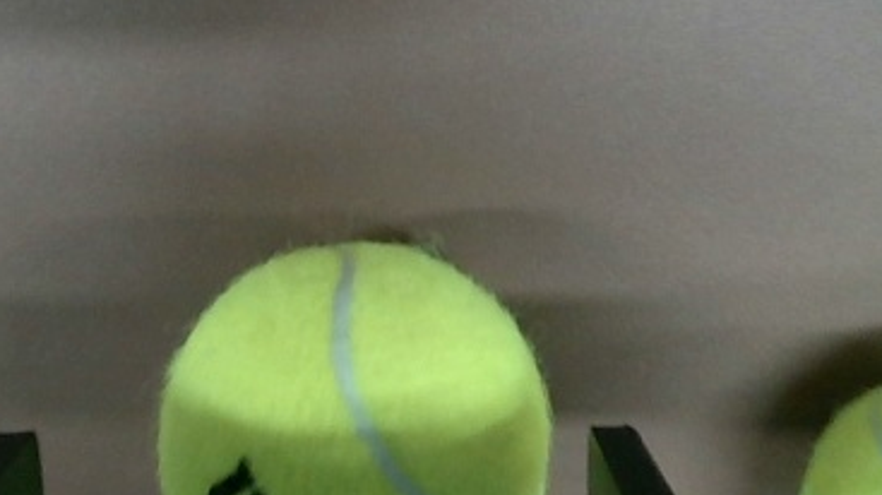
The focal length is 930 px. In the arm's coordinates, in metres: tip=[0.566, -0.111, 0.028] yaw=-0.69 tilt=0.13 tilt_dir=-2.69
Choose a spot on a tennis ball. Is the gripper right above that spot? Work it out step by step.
Tennis ball: at (352, 460)
Going straight down, the gripper lands at: (316, 452)
Offset right in the picture ≈ 0.009 m
Offset up in the picture ≈ 0.019 m
Picture right, in the arm's axes = (cos(yaw), sin(yaw)) = (cos(-0.69), sin(-0.69)) = (0.771, -0.637)
Picture up, in the arm's axes = (-sin(yaw), cos(yaw)) = (0.637, 0.771)
Move = offset right * picture right + offset up * picture up = 0.009 * (0.771, -0.637) + 0.019 * (0.637, 0.771) = (0.019, 0.009) m
Goal = tip + move = (0.566, -0.111) + (0.019, 0.009) = (0.585, -0.102) m
Length of the move = sqrt(0.019^2 + 0.009^2) = 0.021 m
Lined up (within 0.02 m)? 0.021 >= 0.02, so no
